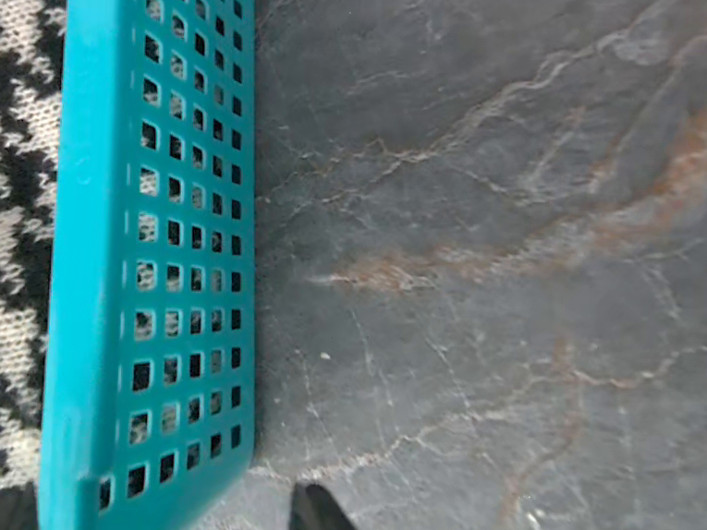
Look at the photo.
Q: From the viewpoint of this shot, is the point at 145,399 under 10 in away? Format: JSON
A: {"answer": true}
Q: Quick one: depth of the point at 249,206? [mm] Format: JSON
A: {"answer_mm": 210}
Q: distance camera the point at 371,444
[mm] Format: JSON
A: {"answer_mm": 197}
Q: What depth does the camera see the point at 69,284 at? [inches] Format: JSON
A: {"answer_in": 4.6}
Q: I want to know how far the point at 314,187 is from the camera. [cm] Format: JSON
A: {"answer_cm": 20.8}
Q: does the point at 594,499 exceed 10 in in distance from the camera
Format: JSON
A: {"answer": false}
